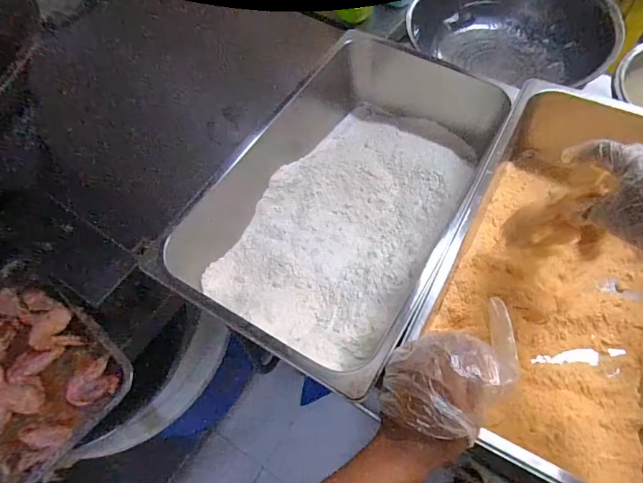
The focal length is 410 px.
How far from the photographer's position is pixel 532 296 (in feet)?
1.784

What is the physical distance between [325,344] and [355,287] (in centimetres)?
10.2

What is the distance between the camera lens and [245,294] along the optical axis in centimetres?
59.4

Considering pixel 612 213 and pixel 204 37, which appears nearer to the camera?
pixel 612 213

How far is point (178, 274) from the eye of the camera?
535mm

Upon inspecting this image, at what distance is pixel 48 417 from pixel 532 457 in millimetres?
590

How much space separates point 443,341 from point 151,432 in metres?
0.652

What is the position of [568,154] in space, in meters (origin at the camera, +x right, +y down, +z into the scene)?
(0.276, -0.097, 0.434)

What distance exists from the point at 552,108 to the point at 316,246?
0.457 meters

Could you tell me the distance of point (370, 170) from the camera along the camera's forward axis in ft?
2.292

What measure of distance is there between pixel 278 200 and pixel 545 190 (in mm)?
456

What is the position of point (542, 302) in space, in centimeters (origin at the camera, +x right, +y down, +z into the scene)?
(30.8, 8.5, 54.3)

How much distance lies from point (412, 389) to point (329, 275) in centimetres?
26.2

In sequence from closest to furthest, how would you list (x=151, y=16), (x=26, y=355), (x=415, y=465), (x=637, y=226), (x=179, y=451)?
(x=637, y=226)
(x=415, y=465)
(x=26, y=355)
(x=151, y=16)
(x=179, y=451)

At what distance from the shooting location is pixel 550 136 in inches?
26.19

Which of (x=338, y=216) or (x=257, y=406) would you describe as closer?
(x=338, y=216)

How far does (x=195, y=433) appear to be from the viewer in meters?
1.210

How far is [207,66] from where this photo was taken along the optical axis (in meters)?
0.773

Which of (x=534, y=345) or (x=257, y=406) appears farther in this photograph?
(x=257, y=406)

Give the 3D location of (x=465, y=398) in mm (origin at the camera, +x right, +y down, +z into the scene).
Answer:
(133, 145, 367)

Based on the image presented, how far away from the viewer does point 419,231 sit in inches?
24.80

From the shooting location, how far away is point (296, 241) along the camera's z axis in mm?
648

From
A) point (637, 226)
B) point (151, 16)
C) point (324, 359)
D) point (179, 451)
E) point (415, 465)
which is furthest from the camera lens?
point (179, 451)
